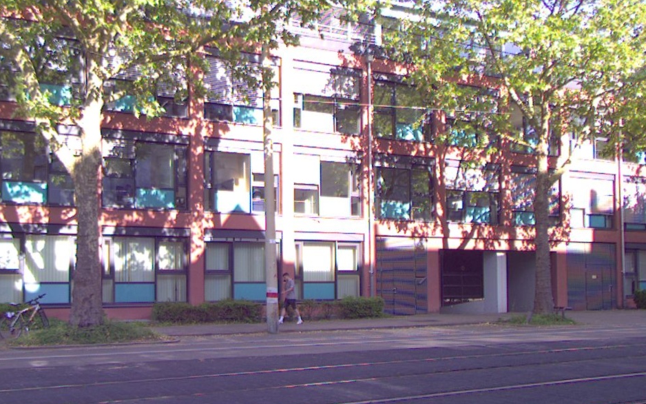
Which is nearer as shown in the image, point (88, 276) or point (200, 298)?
point (88, 276)

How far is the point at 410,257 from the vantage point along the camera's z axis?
29348 millimetres

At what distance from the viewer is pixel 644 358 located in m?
11.3

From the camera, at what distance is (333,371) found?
9.66 meters

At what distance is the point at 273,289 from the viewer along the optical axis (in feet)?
68.0

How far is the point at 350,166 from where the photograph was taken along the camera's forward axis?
2818cm

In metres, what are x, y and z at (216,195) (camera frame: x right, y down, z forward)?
(-3.93, -0.24, 24.80)

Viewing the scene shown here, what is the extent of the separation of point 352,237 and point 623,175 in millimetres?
16703

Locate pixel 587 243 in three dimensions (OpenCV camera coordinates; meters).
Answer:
(12.65, 1.98, 35.25)

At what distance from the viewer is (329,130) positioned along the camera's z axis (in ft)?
90.2

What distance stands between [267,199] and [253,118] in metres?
5.58

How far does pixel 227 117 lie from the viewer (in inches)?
988

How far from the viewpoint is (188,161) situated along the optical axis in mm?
24037

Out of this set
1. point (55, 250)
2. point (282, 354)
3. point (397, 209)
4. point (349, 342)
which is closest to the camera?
point (282, 354)

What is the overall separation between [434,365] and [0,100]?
1662cm

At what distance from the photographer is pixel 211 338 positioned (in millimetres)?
16773

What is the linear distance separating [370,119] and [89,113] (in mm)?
18108

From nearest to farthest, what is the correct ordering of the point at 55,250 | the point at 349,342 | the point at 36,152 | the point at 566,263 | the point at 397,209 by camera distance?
the point at 349,342 < the point at 55,250 < the point at 36,152 < the point at 397,209 < the point at 566,263

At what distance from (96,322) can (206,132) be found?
9.73 meters

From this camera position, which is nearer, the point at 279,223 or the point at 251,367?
the point at 251,367

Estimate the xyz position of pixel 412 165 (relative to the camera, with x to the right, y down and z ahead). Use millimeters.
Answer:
(3899, -1527, 31564)

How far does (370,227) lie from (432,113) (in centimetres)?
585

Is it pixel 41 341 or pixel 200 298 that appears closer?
pixel 41 341
